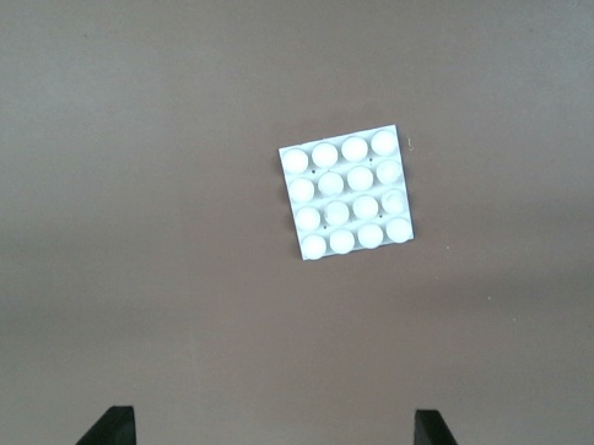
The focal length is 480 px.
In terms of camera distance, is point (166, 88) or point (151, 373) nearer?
point (166, 88)

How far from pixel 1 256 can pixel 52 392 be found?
18.2cm

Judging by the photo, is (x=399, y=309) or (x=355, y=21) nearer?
(x=355, y=21)

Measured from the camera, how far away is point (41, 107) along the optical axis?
53.4cm

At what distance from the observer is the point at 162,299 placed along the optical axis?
22.30 inches

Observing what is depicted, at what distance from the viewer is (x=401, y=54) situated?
502 mm

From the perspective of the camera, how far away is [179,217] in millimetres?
548

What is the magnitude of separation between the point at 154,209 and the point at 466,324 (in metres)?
0.39

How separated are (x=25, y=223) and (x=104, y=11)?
0.837ft

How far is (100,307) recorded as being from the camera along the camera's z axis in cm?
57.3

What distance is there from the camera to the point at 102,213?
55.2 cm

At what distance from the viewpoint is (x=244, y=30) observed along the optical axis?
0.51 metres

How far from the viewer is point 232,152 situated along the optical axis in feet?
1.75

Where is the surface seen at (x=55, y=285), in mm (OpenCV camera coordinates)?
(-288, 75, 571)

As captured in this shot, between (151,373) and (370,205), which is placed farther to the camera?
(151,373)

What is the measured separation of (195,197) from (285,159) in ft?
0.37

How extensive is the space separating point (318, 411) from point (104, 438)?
49.0cm

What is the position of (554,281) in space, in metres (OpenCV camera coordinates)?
(0.296, 0.068, 0.533)

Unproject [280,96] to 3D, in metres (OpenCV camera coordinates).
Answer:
(-0.018, -0.135, 0.518)

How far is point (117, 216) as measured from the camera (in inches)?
21.71

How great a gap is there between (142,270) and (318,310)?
8.35 inches
